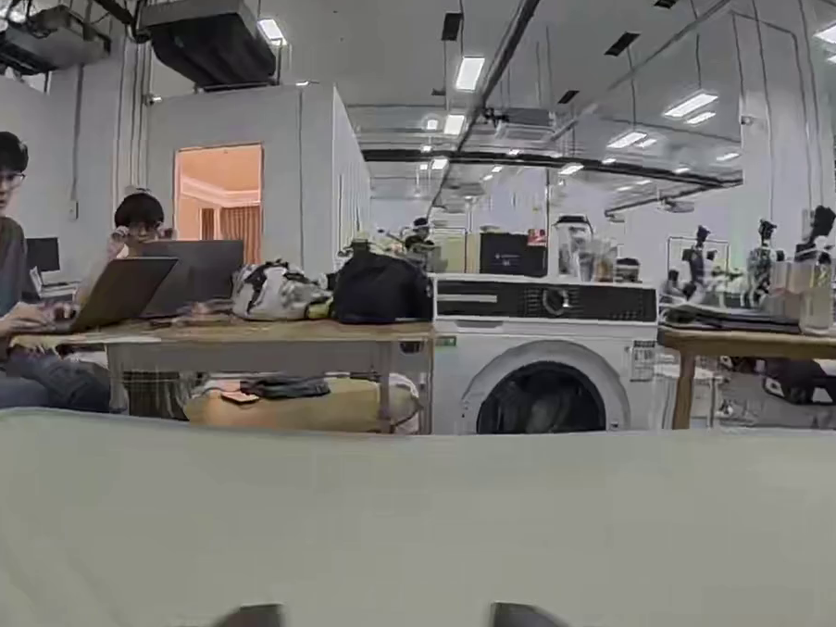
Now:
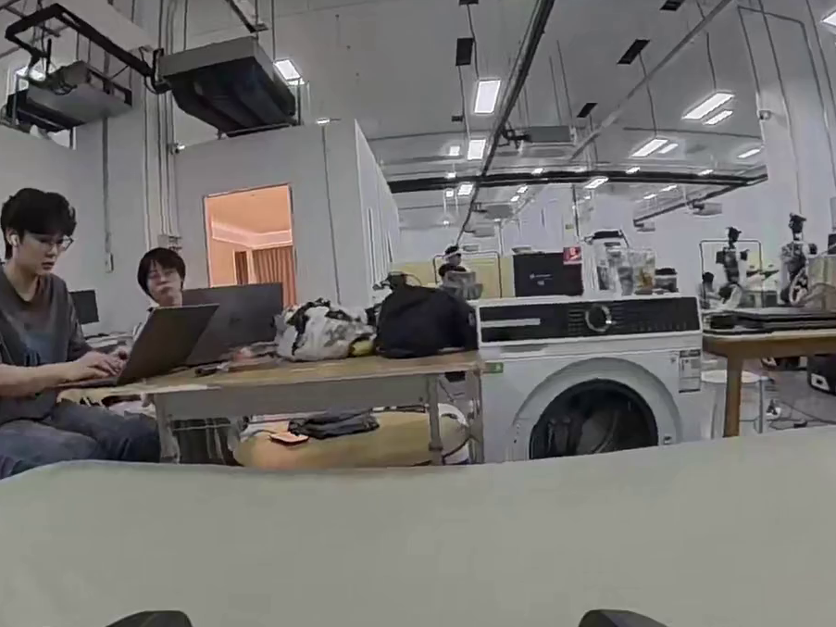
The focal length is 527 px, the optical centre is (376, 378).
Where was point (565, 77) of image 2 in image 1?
[550, 62]
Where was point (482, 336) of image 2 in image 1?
[438, 309]
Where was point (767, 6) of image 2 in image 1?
[762, 15]
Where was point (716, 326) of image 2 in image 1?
[673, 320]
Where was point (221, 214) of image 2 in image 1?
[192, 169]
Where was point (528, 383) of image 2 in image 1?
[480, 359]
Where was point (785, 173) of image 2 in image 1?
[760, 180]
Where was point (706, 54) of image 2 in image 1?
[695, 54]
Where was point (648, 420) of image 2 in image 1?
[597, 405]
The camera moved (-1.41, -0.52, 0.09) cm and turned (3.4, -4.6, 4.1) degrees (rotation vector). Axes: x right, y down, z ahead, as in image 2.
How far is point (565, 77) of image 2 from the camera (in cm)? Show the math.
Same point in image 1: (550, 62)
Lens distortion: too large to triangulate
Depth by eye: about 744.5 cm
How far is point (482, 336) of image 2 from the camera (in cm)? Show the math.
Same point in image 1: (438, 309)
Lens distortion: small
Corrected for the turn = (438, 309) rotated by (-3.4, 4.6, -4.1) degrees = (477, 334)
Parallax in x = 477 - 482 = -5 px, too small to triangulate
Depth by eye: about 121.6 cm
